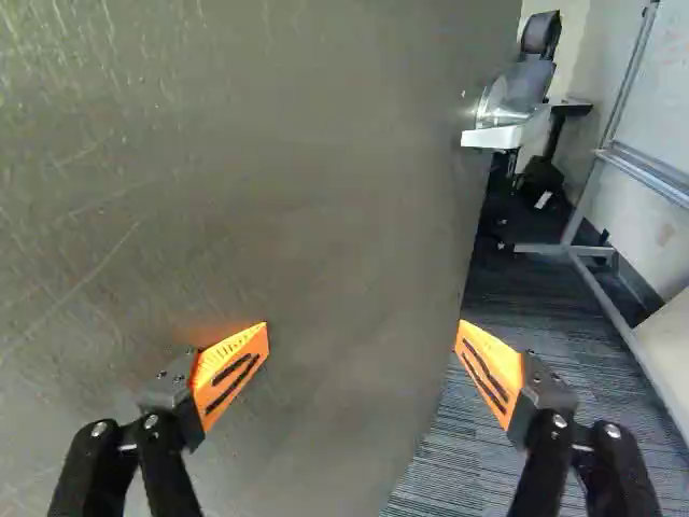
Which is at a greater distance from the camera, the surface at x=596, y=336 or the surface at x=539, y=238?
Answer:
The surface at x=539, y=238 lies farther out.
Looking at this photo, what's the depth of the surface at x=590, y=55 (cm)?
Answer:
It's 181.8 cm away.
For my depth test, please say which of the surface at x=615, y=123 and the surface at x=574, y=295 is the farther object.
Answer:
The surface at x=574, y=295 lies farther out.
Tell me the distance from the camera to the surface at x=530, y=420. Answer in cm.
Answer:
Estimated at 10.9 cm.
